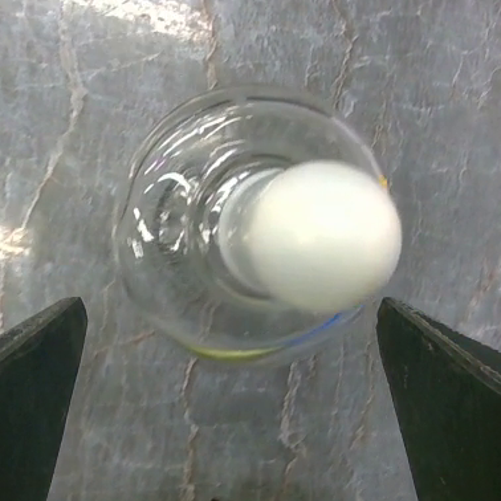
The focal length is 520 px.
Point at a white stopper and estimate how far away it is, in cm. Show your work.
Position in the image: (316, 237)
Endpoints: (272, 296), (373, 179)
Span in pixels = sqrt((373 - 272)^2 + (296 - 179)^2) = 155 px
Physical span: about 2.6 cm
Depth = focal length * physical span / span in pixels = 520 * 2.6 / 155 = 8.7 cm
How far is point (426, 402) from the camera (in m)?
0.114
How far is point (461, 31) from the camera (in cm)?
19.7
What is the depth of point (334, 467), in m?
0.205
